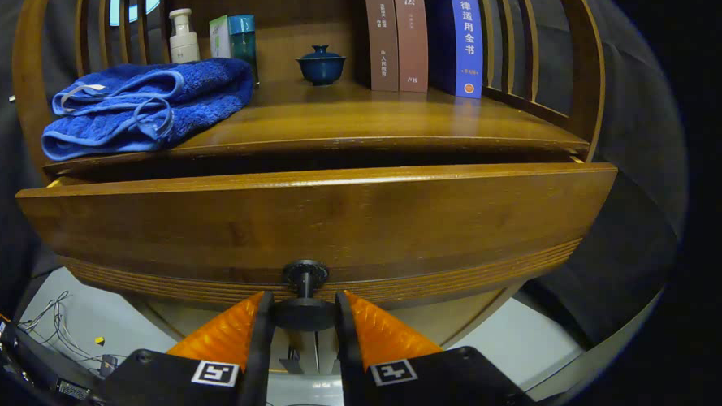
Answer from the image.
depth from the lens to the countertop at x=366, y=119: 18.6 centimeters.
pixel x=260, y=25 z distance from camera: 33.5 centimeters.
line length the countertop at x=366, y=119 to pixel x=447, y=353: 17.2 centimeters.
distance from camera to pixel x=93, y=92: 11.2 centimeters.
